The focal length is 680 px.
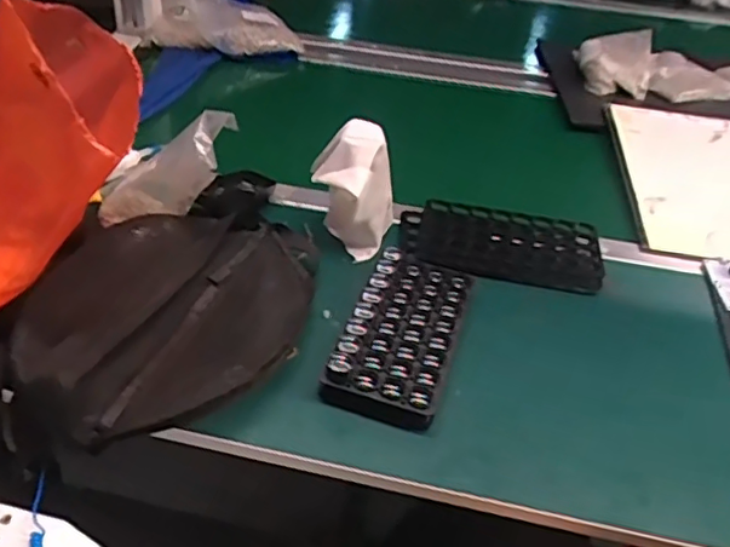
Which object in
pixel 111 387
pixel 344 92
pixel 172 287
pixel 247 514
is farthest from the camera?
pixel 344 92

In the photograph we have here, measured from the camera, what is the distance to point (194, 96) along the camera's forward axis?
120.5cm

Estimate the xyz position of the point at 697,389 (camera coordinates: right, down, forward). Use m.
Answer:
(0.294, 0.102, 0.625)

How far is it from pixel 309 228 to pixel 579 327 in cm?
30.1

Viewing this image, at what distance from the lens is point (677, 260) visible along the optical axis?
0.79 meters

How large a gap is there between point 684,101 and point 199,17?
816 mm

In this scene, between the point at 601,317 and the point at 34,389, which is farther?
the point at 601,317

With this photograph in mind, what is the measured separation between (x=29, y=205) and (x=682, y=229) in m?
0.74

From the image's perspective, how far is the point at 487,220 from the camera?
2.610ft

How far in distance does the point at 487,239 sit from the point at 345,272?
0.17 m

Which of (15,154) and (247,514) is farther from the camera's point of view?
(247,514)

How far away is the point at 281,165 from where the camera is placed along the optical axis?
1.37 m

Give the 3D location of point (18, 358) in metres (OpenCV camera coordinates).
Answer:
(-0.282, 0.070, 0.538)

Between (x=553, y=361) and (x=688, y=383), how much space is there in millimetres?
118

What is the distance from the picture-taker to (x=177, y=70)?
45.74 inches

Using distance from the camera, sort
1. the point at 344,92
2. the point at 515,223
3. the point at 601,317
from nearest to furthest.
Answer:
1. the point at 601,317
2. the point at 515,223
3. the point at 344,92

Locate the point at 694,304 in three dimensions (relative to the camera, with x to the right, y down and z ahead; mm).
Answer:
(341, 32, 733)

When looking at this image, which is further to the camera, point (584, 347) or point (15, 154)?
point (584, 347)

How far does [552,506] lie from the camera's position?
0.52 meters

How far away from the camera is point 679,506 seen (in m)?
0.53

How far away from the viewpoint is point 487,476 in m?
0.54

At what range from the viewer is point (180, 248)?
674mm

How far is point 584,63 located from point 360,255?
0.72 m
